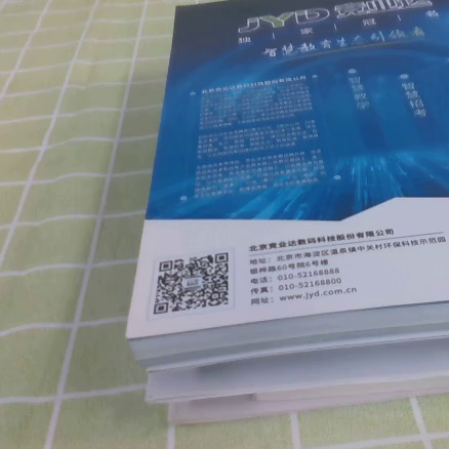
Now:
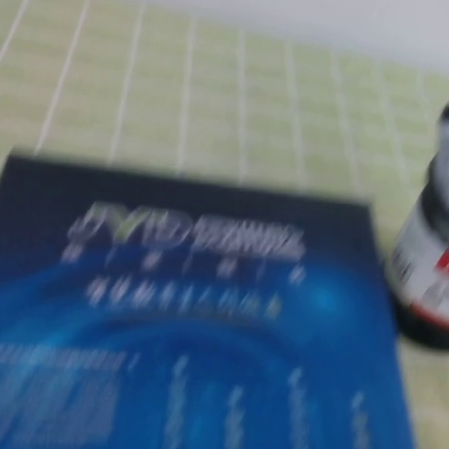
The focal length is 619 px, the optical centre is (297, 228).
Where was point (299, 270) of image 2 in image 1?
[432, 12]
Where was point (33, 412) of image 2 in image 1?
[250, 109]
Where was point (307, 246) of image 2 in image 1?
[433, 1]
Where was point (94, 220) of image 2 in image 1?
[254, 22]
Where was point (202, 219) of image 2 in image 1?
[337, 7]
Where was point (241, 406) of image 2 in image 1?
[410, 80]
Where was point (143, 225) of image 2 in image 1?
[293, 16]
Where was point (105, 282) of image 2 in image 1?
[275, 47]
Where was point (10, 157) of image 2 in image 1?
[179, 9]
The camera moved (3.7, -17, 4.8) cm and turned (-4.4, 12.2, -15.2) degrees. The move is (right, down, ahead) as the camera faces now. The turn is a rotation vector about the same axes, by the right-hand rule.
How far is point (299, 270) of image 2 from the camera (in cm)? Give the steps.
In image 1: (432, 12)
Lens distortion: small
Corrected for the turn = (432, 12) rotated by (4.4, -12.2, 15.2) degrees = (359, -8)
Shift in y = -8 − 270 = -278 px
Pixels from centre = -8 − 228 = -236 px
Depth = (focal length × move down − pixels from centre × move ahead) ÷ shift = (619 × (-17) − (-236) × 4.8) ÷ (-278) = (-10523 − (-1132.8)) ÷ (-278) = -9390.2 ÷ (-278) = 33.8 cm
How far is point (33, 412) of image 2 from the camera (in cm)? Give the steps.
In image 1: (250, 109)
Lens distortion: small
Corrected for the turn = (250, 109) rotated by (4.4, -12.2, 15.2) degrees = (154, 28)
Shift in y = 28 − 412 = -384 px
Pixels from centre = 28 − 228 = -200 px
Depth = (focal length × move down − pixels from centre × move ahead) ÷ shift = (619 × (-17) − (-200) × 4.8) ÷ (-384) = (-10523 − (-960)) ÷ (-384) = -9563 ÷ (-384) = 24.9 cm
